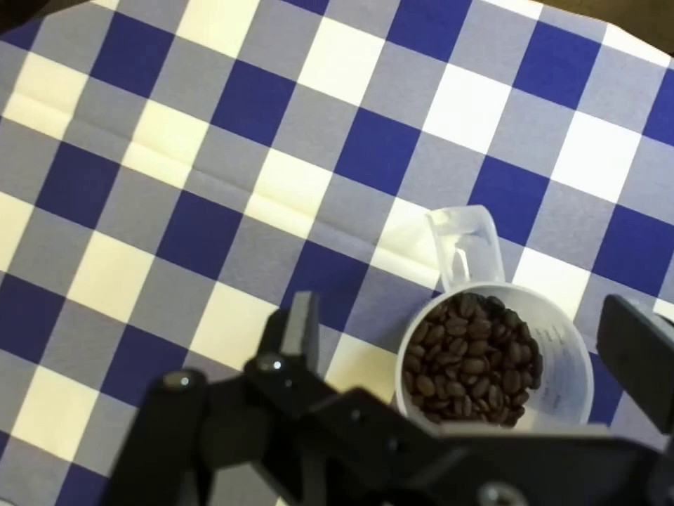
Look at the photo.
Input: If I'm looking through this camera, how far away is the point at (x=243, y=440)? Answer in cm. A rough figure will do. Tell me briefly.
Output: About 11 centimetres.
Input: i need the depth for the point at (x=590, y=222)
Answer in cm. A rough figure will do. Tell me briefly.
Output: Maybe 30 centimetres.
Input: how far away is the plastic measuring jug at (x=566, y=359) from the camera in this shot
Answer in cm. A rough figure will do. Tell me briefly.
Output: 23 centimetres.
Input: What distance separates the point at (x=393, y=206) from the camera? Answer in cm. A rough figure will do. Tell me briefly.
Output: 30 centimetres.
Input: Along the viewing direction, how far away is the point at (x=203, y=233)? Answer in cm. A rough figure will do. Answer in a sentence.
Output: That's 31 centimetres.
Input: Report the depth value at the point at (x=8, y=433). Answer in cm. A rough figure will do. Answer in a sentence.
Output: It's 31 centimetres away.
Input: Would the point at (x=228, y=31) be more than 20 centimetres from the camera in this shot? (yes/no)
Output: Yes.
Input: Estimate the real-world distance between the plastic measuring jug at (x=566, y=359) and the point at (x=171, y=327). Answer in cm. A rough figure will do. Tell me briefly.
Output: Around 22 centimetres, point to point.
